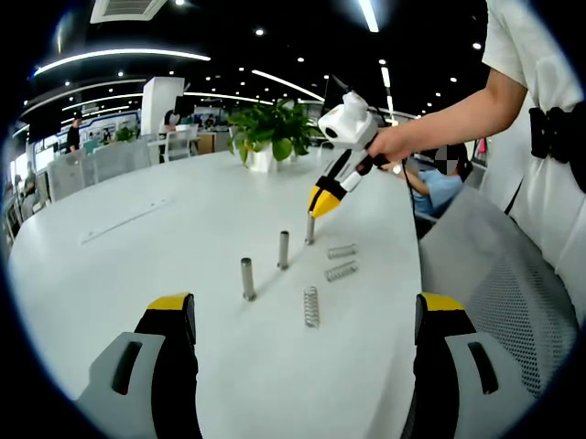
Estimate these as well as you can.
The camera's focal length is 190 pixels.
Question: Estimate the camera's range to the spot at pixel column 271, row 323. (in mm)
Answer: 187 millimeters

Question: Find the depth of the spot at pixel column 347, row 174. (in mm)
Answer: 282 millimeters

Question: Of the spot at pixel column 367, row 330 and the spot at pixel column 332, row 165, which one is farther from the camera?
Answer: the spot at pixel column 332, row 165

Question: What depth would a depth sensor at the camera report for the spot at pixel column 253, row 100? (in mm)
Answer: 5760 millimeters

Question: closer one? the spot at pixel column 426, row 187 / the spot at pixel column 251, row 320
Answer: the spot at pixel column 251, row 320

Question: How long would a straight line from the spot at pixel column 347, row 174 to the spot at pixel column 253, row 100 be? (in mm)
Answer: 6969 millimeters

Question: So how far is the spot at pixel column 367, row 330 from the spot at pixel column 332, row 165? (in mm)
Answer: 258 millimeters

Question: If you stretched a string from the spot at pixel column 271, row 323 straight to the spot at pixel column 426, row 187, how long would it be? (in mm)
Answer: 1122 millimeters

